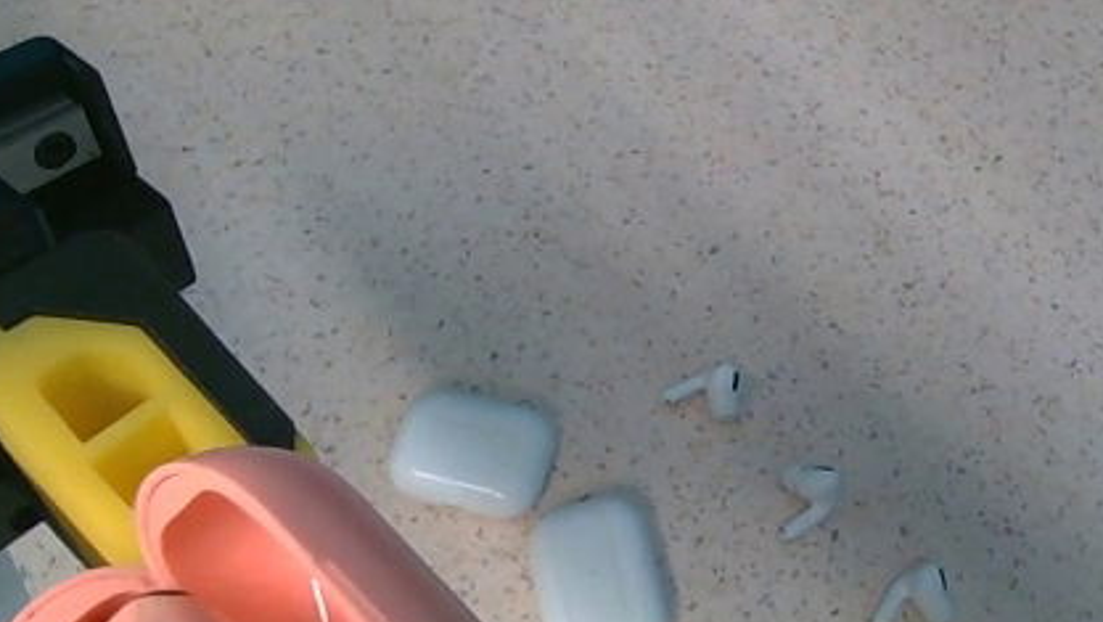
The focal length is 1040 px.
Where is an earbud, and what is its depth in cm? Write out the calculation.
Location: (921, 583)
Endpoints: (882, 598), (947, 592)
Size in pixels = √((947 - 882)² + (598 - 592)²) = 65 px
Actual size ≈ 2.4 cm
Depth = focal length · actual size / size in pixels = 1040 · 2.4 / 65 = 38.4 cm
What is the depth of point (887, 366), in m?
0.429
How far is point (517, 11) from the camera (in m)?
0.518
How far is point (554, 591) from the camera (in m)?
0.365
